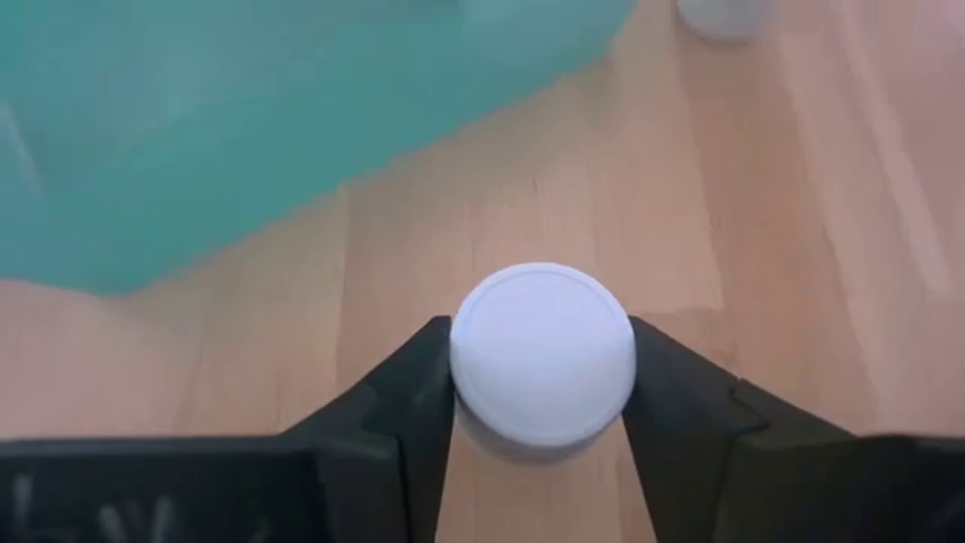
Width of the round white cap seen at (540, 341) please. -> Around 3 cm
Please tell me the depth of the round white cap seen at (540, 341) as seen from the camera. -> Around 9 cm
